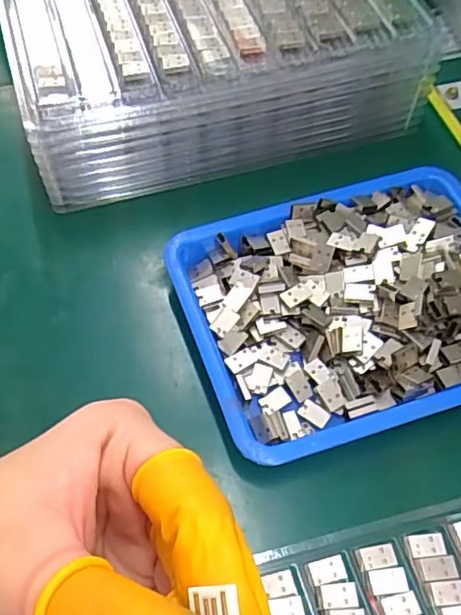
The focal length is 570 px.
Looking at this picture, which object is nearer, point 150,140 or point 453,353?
point 453,353

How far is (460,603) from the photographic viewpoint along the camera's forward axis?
0.287 m

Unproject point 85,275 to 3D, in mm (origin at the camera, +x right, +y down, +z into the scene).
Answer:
(-105, -22, 409)

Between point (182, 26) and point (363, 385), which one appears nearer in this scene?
point (363, 385)

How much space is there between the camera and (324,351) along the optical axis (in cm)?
35.7

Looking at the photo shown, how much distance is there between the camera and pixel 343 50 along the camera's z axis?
0.423 metres

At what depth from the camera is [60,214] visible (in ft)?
1.449

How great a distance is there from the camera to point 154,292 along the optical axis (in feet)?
1.314

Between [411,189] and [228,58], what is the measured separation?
0.516 ft

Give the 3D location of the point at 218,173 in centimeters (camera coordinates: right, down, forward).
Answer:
(-1.0, -10.3, 46.1)

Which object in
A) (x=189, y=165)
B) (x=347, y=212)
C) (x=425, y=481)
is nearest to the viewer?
(x=425, y=481)

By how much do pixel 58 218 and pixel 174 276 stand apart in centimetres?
12.0

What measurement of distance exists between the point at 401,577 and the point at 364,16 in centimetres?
37.4

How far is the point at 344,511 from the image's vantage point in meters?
0.314

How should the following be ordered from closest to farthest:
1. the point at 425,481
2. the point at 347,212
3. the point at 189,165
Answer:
the point at 425,481 → the point at 347,212 → the point at 189,165

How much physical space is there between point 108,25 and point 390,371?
1.045 feet

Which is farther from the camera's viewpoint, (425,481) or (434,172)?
(434,172)

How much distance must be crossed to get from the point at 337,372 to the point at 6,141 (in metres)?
0.350

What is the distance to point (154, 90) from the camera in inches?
15.48

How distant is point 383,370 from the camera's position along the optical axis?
1.138 feet

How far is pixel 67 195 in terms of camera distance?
431 millimetres

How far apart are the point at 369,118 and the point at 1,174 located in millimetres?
296

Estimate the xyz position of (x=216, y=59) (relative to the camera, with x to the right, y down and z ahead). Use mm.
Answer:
(-11, -171, 421)
